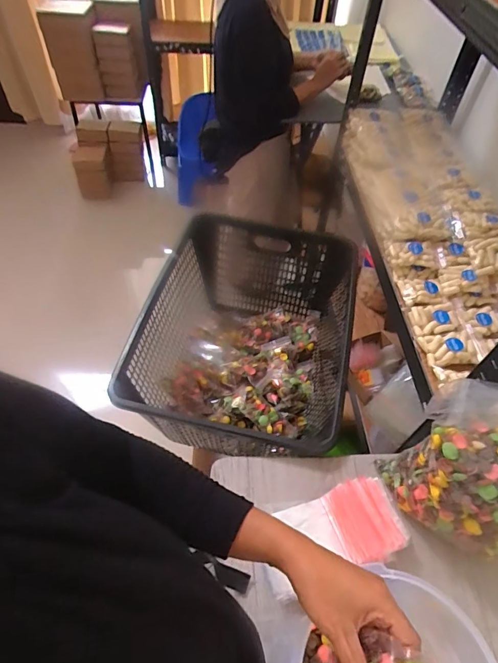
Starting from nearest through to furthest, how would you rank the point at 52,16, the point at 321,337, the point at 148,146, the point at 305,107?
the point at 321,337 < the point at 305,107 < the point at 52,16 < the point at 148,146

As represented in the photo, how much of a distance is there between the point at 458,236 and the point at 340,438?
26.57 inches

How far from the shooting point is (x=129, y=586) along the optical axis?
0.22 meters

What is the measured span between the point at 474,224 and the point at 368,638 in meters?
0.78

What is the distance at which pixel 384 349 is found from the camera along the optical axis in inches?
44.48

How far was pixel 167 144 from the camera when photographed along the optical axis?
2.38 meters

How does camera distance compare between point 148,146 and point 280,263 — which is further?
point 148,146

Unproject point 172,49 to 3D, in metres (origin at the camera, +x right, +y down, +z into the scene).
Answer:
(-0.385, -1.424, 2.042)

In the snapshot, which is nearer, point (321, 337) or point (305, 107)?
point (321, 337)

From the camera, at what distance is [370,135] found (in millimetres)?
1085

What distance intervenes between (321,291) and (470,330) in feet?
1.45

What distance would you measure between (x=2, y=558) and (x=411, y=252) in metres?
0.81

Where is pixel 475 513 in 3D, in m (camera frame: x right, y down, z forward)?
(0.302, 0.243, 0.540)

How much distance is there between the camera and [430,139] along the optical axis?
1.05m

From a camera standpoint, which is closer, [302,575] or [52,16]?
[302,575]

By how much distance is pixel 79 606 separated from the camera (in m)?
0.20

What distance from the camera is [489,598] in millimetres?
604

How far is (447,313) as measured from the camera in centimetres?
76.8

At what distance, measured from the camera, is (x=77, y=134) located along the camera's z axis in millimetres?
2132

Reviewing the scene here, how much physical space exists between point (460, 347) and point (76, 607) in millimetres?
697

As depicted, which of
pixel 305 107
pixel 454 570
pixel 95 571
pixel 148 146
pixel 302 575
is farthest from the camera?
pixel 148 146

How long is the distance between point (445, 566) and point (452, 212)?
681 mm

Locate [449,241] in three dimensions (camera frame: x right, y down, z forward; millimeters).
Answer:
(417, -187, 843)
